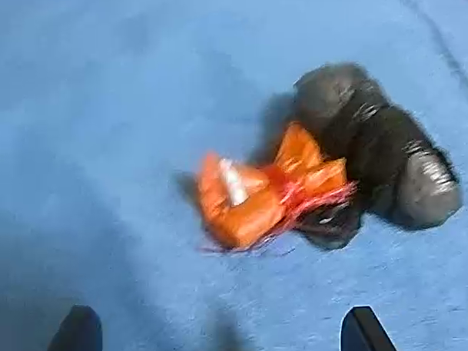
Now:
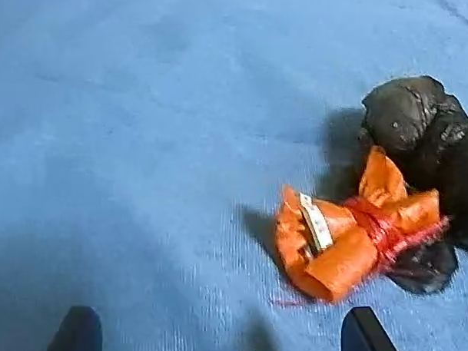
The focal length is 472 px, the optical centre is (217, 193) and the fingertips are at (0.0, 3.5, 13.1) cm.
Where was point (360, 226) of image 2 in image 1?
[272, 187]
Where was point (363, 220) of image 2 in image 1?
[275, 182]
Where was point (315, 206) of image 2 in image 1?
[234, 168]
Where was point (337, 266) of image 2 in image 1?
[245, 218]
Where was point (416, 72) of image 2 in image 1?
[343, 60]
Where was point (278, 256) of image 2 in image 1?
[202, 213]
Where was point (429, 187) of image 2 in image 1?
[338, 157]
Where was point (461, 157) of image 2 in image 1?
[370, 131]
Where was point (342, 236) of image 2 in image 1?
[254, 195]
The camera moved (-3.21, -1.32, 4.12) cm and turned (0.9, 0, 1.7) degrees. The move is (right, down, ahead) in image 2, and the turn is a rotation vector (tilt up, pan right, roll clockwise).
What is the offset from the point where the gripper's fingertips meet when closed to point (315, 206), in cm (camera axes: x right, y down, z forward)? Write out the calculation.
In image 1: (234, 168)
Lens distortion: small
Without the rotation = (234, 168) rotated by (-0.9, 0, -1.7) degrees = (233, 175)
Shift in x = 233 - 315 = -82 px
Pixels from centre = 233 - 217 = 16 px
Depth = (focal length · move right - pixels from centre · move ahead) / shift = (472 · (-3.21) - 16 · 4.12) / (-82) = (-1515.12 - 65.92) / (-82) = -1581.04 / (-82) = 19.3 cm
Right of the camera = (x - centre x) · depth / focal length = (315 - 217) · 19.3 / 472 = 4.0 cm
Down from the camera = (y - centre y) · depth / focal length = (206 - 193) · 19.3 / 472 = 0.5 cm
From the fingertips = (right, down, depth) - fingertips = (4.0, 0.5, 19.3) - (0.0, 3.5, 13.1) = (4.0, -3.0, 6.2) cm
Is that point where the fingertips would close? no
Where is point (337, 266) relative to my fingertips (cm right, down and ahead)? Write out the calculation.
In image 1: (245, 218)
Lens distortion: small
Without the rotation = (245, 218) rotated by (-0.9, 0, -1.7) degrees = (246, 225)
Shift in x = 246 - 337 = -91 px
Pixels from centre = 246 - 217 = 29 px
Depth = (focal length · move right - pixels from centre · move ahead) / shift = (472 · (-3.21) - 29 · 4.12) / (-91) = (-1515.12 - 119.48) / (-91) = -1634.6 / (-91) = 18.0 cm
Right of the camera ≈ 4.7 cm
Down from the camera ≈ 2.9 cm
From the fingertips = (right, down, depth) - fingertips = (4.7, 2.9, 18.0) - (0.0, 3.5, 13.1) = (4.7, -0.6, 4.9) cm
Is that point where the fingertips would close? no
